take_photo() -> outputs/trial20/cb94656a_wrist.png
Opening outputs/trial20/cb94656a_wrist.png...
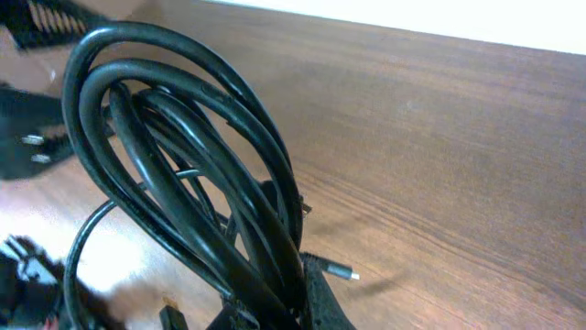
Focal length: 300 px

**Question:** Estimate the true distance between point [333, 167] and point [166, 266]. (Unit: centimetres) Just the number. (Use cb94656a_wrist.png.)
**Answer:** 31.2

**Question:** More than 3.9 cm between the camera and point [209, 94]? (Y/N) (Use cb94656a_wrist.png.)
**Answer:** Y

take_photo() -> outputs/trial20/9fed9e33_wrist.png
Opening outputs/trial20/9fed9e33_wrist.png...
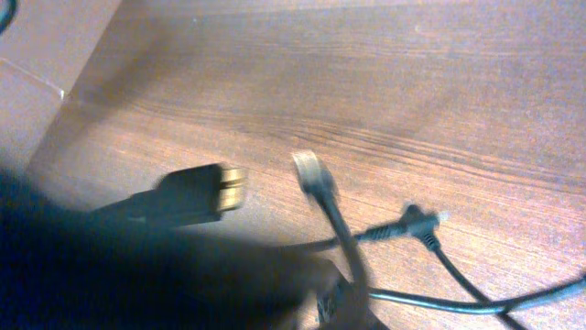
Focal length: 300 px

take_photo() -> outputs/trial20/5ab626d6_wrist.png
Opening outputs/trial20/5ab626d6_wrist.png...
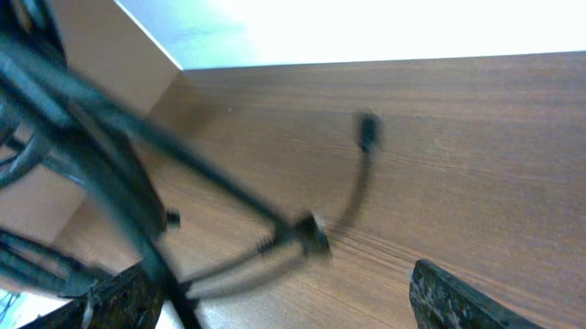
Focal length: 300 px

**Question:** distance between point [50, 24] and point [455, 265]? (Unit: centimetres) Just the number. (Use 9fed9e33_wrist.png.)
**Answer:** 105.9

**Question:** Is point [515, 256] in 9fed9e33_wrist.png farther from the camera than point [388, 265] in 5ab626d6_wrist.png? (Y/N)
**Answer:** N

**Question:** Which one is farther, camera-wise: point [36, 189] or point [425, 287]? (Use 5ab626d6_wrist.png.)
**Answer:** point [36, 189]

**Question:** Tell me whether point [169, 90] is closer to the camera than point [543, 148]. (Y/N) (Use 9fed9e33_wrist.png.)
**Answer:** N

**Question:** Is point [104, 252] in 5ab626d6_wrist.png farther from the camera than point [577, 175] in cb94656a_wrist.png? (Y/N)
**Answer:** Y

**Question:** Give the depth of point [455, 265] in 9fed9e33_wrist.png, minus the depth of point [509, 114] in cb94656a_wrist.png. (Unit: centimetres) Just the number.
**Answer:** -13.5

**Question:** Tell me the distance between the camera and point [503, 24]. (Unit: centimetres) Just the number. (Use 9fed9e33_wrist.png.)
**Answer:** 41.3

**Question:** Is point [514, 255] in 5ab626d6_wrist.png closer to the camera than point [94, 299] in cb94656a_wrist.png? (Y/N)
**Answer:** Y

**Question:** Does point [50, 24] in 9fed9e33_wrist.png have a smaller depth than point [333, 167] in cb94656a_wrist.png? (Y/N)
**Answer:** N

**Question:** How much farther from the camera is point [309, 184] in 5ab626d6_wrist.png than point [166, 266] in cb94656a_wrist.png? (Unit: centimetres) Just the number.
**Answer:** 8.5

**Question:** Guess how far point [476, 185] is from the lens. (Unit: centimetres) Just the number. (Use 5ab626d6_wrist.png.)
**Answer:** 42.3

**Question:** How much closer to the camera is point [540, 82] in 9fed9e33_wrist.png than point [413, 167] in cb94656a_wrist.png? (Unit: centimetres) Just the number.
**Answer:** 9.5

